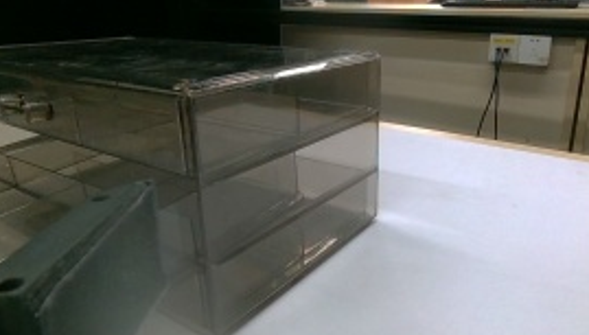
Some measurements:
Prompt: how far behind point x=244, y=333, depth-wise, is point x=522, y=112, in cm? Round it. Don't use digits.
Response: ninety-three centimetres

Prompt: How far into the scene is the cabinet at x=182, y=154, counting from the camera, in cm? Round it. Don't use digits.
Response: twenty centimetres

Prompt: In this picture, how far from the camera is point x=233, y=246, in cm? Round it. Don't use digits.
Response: twenty-two centimetres

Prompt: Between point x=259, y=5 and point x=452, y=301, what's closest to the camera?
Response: point x=452, y=301

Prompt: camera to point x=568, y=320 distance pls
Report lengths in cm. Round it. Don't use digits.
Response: twenty-three centimetres

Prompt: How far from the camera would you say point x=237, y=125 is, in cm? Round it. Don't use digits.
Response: twenty-one centimetres

